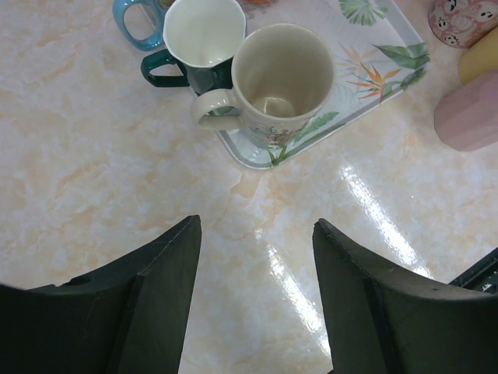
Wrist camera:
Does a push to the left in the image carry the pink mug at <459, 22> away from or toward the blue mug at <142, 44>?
toward
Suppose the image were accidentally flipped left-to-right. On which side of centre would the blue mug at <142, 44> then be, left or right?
right
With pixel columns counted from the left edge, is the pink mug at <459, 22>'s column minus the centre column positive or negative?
positive
